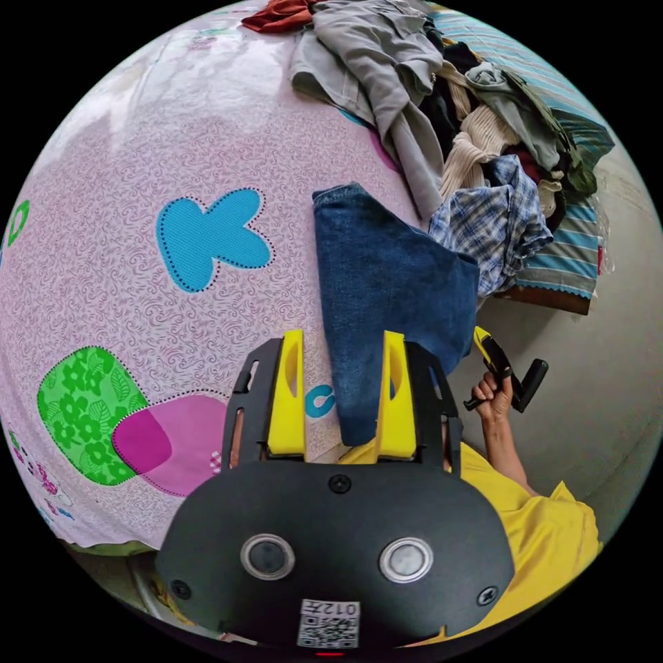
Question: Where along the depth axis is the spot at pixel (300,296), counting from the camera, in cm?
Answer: 17.2cm

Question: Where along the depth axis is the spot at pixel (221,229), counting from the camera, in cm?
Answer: 11.5cm

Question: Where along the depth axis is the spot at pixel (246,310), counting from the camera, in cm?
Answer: 14.3cm

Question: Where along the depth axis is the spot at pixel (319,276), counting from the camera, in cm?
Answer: 16.7cm

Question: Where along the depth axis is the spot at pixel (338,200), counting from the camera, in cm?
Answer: 14.0cm

